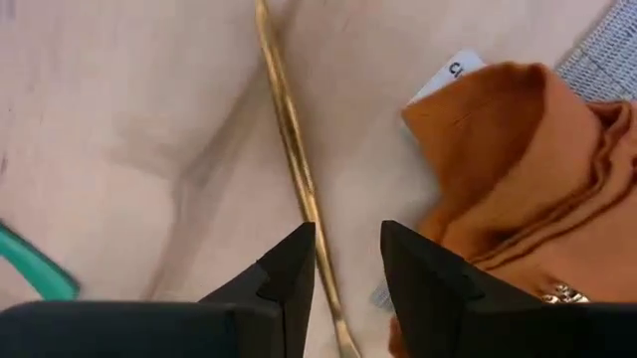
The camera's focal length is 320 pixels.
If a horizontal line sweeps down the photo from its top edge, which would it touch first, the slim gold utensil at x=294, y=158 or the white tag at x=458, y=73?
Answer:
the white tag
Would pushing the white tag at x=458, y=73 to the right, as seen from the camera, move it toward the slim gold utensil at x=294, y=158?
Answer:
no
With pixel x growing to the right, is the x of the slim gold utensil at x=294, y=158 minus the x of the white tag at x=458, y=73 negative or positive?
Answer:
negative
